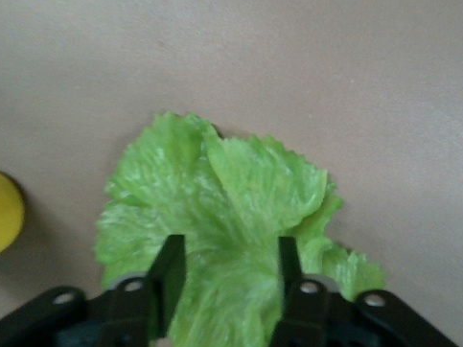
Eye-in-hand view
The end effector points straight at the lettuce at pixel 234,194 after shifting 0.0 cm right and 2.5 cm up.
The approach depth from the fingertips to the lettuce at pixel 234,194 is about 1.4 cm.
